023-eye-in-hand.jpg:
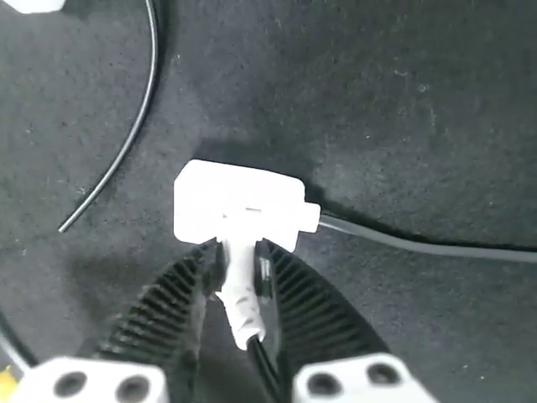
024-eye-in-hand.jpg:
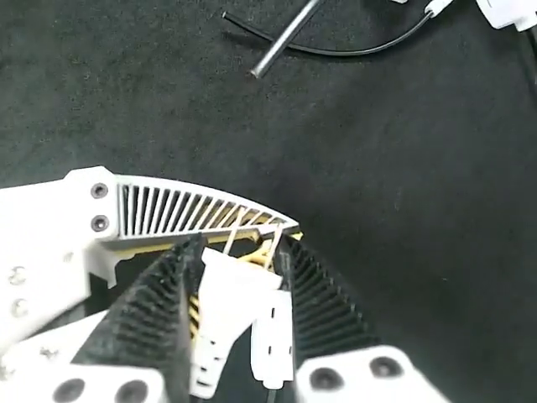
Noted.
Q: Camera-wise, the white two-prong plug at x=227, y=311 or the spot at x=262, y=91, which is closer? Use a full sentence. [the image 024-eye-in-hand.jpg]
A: Looking at the white two-prong plug at x=227, y=311 and the spot at x=262, y=91, the camera sits closer to the white two-prong plug at x=227, y=311.
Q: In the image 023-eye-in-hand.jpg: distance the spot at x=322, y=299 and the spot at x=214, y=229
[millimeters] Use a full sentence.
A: The real-world distance between the spot at x=322, y=299 and the spot at x=214, y=229 is approximately 55 millimeters.
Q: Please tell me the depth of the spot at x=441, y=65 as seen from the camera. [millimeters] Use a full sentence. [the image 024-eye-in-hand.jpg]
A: The distance from the camera to the spot at x=441, y=65 is 224 millimeters.
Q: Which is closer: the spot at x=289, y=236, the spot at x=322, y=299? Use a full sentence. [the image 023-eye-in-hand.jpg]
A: The nearer to the camera, of the spot at x=289, y=236 and the spot at x=322, y=299, is the spot at x=322, y=299.
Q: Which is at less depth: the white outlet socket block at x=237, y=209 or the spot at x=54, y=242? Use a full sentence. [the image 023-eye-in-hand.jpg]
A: Of the white outlet socket block at x=237, y=209 and the spot at x=54, y=242, the lower depth value goes to the white outlet socket block at x=237, y=209.
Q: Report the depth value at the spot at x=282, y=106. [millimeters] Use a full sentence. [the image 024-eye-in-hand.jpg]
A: The camera sees the spot at x=282, y=106 at a depth of 221 millimeters.
